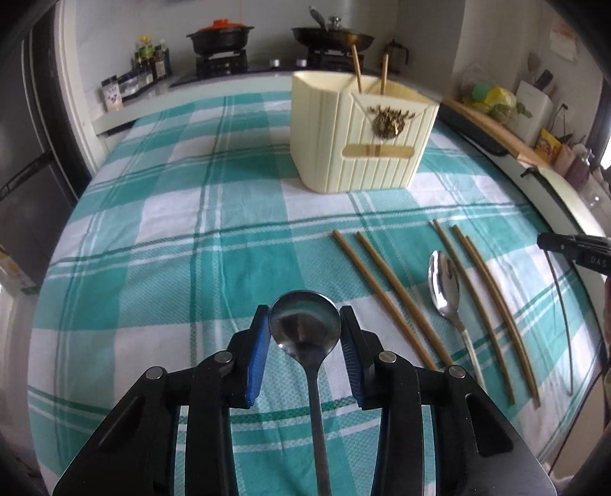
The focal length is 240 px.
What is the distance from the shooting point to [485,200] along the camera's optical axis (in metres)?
0.307

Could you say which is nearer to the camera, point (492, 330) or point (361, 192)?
point (492, 330)

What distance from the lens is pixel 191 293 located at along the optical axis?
0.609ft

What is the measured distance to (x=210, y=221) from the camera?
23.9 centimetres

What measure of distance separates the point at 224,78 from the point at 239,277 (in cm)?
61.9

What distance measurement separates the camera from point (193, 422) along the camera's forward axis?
4.6 centimetres

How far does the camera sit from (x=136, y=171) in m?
0.305

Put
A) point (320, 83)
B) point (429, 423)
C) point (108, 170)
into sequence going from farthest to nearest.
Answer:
point (108, 170)
point (320, 83)
point (429, 423)

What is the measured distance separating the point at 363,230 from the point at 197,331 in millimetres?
185

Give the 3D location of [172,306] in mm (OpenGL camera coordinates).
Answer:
(-112, -46, -176)

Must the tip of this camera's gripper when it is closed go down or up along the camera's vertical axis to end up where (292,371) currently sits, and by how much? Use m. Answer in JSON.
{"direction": "down", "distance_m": 0.051}

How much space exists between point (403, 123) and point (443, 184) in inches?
6.26

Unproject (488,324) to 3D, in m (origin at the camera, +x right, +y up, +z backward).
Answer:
(0.184, -0.071, -0.173)

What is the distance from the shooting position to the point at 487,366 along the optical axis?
14.9 centimetres

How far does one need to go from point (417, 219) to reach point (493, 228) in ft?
0.472

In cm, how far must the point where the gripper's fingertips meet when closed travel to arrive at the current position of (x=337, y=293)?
7.1

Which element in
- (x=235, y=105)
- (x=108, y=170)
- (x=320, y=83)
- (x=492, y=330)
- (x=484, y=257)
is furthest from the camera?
(x=235, y=105)

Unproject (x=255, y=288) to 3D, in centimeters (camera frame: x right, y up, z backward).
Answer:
(-4.1, -3.0, -19.4)

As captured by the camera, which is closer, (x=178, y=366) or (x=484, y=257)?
(x=178, y=366)

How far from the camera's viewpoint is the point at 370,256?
22.0 centimetres

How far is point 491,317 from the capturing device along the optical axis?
0.180 meters

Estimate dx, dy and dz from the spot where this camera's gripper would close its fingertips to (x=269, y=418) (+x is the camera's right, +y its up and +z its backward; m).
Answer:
(-0.023, -0.079, 0.000)

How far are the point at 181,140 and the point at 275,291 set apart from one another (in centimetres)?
36.2

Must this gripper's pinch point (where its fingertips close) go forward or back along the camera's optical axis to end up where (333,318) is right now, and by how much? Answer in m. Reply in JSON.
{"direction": "back", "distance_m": 0.022}

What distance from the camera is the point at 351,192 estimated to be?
0.919 feet

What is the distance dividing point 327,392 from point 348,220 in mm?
171

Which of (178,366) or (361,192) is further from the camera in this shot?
(361,192)
